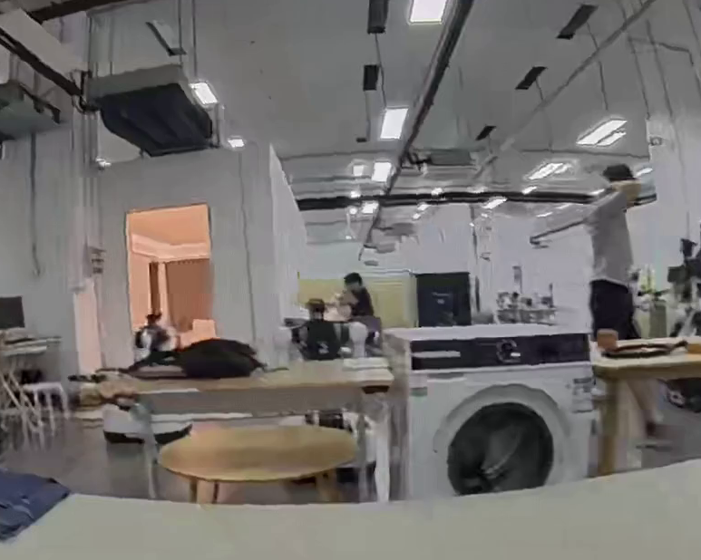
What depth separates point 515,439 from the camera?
1492 mm

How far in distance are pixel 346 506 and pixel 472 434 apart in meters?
0.683

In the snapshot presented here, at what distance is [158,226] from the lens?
670.9cm

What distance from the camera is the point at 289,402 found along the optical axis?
60.80 inches

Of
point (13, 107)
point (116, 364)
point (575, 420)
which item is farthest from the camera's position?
point (116, 364)

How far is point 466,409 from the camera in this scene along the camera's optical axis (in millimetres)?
1448

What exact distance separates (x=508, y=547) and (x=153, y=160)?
6.669 meters

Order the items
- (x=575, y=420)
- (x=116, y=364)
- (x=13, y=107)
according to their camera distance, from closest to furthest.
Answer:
(x=575, y=420) → (x=13, y=107) → (x=116, y=364)

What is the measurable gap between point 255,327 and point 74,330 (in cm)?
222.0

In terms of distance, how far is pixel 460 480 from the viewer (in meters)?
1.484

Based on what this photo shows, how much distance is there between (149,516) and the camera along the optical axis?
0.820 meters

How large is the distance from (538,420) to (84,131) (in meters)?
6.390

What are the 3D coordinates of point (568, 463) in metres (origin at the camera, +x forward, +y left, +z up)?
(1.460, -0.694, -0.537)

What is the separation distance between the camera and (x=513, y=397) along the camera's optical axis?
1.453m

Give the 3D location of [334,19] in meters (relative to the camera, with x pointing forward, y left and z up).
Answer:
(7.140, 0.104, 3.872)

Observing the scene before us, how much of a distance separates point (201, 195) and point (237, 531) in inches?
238.71

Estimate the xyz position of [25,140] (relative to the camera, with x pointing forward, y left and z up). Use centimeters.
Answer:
(555.3, 399.9, 193.4)

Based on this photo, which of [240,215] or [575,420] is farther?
[240,215]

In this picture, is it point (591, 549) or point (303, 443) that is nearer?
point (591, 549)

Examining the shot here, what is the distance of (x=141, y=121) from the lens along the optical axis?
17.395 ft

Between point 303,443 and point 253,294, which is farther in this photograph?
point 253,294

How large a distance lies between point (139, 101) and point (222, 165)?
1.589 meters

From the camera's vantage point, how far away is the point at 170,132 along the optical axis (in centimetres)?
574.9
